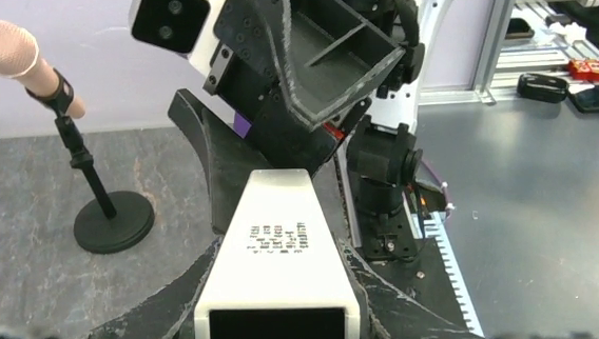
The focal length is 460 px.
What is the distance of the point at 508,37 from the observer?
103.5 cm

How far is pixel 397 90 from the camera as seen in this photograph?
1.272ft

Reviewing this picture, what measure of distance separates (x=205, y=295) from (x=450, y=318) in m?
0.51

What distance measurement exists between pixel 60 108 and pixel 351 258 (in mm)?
515

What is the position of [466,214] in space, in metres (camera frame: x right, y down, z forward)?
(0.239, 0.065, 0.656)

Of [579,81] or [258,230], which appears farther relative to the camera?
[579,81]

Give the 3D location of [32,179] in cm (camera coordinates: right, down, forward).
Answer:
(-44.9, 1.7, 74.4)

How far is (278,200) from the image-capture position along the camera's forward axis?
15.2 cm

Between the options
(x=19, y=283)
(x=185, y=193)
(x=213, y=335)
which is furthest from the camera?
(x=185, y=193)

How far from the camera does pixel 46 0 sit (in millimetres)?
745

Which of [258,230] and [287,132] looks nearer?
[258,230]

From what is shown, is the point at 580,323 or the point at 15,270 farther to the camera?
the point at 15,270

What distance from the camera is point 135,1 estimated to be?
0.912 ft

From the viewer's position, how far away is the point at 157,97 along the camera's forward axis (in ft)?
2.87

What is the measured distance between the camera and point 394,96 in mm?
554

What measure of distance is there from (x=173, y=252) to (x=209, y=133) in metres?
0.40

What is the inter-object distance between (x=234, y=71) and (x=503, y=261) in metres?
0.47

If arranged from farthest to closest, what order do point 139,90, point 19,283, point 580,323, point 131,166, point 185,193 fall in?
point 139,90 > point 131,166 > point 185,193 > point 19,283 > point 580,323

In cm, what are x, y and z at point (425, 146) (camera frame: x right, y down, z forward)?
(21.2, -3.8, 77.5)

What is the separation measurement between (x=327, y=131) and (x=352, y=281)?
0.17 meters

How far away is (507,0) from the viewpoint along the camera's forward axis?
0.78 metres

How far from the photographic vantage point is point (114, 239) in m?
0.62

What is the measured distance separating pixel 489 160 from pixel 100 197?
59.8 cm
